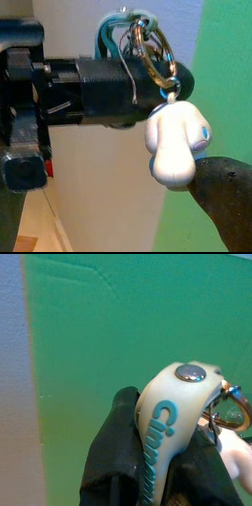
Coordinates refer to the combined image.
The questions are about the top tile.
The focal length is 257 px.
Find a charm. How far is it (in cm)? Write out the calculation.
Position in the image: (176, 146)
Edges: (155, 178), (192, 104)
Size in the image = √((192 - 155)² + (178 - 104)²) = 83 px
Real size ≈ 3.3 cm
Depth = focal length · real size / size in the image = 257 · 3.3 / 83 = 10.2 cm
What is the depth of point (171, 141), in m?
0.096
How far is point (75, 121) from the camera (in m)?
0.122
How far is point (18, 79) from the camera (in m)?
0.109
